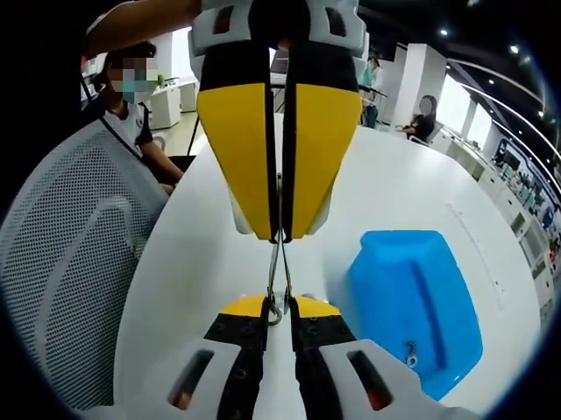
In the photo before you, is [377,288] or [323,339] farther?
[377,288]

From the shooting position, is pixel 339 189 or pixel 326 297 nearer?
pixel 326 297

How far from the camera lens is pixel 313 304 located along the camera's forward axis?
91 mm

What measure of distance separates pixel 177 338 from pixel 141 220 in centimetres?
15.8

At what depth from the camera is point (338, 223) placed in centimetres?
23.1

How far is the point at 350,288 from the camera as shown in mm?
167

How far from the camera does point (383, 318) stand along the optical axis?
10.6 cm

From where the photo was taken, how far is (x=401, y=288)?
163 mm

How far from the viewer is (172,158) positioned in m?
0.71

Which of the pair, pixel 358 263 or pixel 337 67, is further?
pixel 358 263

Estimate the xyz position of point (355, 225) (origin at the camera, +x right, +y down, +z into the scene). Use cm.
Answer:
(9.7, 1.5, 23.1)

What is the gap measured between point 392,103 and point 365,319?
15.475 feet

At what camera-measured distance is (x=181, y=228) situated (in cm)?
20.0

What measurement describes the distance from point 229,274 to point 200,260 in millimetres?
35

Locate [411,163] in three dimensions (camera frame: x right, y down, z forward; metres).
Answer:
(0.385, -0.151, 0.439)

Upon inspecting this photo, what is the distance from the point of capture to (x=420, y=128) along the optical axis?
1.52 m

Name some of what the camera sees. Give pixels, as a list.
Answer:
- thin metal tweezers (273, 267)
- mesh chair (79, 263)
- seated person (131, 96)
- small washer (274, 311)

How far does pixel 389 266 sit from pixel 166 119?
136.98 inches
